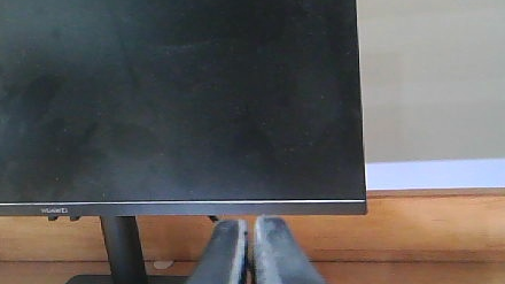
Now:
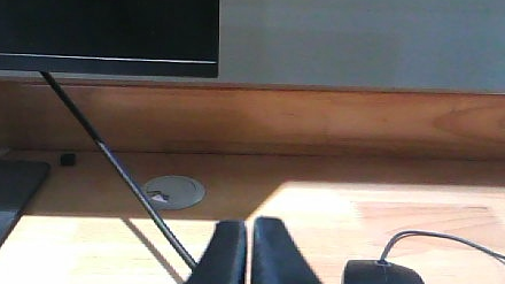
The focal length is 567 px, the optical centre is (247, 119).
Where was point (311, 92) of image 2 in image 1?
[464, 196]
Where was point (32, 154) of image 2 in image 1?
[192, 267]
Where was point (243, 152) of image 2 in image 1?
[396, 259]
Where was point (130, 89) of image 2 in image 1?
hidden
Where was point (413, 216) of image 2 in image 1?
out of view
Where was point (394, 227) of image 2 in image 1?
out of view
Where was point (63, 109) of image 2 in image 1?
hidden
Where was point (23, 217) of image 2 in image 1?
out of view
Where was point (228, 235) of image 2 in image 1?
on the gripper
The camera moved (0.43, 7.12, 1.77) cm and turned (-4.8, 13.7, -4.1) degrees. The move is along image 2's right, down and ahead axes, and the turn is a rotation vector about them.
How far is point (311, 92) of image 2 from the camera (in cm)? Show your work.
In image 1: (464, 196)
Lens distortion: small
With the camera's turn undone = (464, 196) rotated by (4.8, -13.7, 4.1) degrees = (314, 154)
Parallax in y = 154 - 92 = 62 px
Pixels from centre = 154 - 119 = 35 px
Depth = (focal length * move down - pixels from centre * move ahead) / parallax = (567 * 7.12 - 35 * 1.77) / 62 = (4037.04 - 61.95) / 62 = 3975.09 / 62 = 64.1 cm
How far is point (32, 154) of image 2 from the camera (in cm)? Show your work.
In image 1: (192, 267)
Lens distortion: small
With the camera's turn undone = (192, 267) rotated by (4.8, -13.7, 4.1) degrees = (42, 214)
Parallax in y = 214 - 154 = 60 px
Pixels from centre = 214 - 119 = 95 px
Depth = (focal length * move down - pixels from centre * move ahead) / parallax = (567 * 7.12 - 95 * 1.77) / 60 = (4037.04 - 168.15) / 60 = 3868.89 / 60 = 64.5 cm
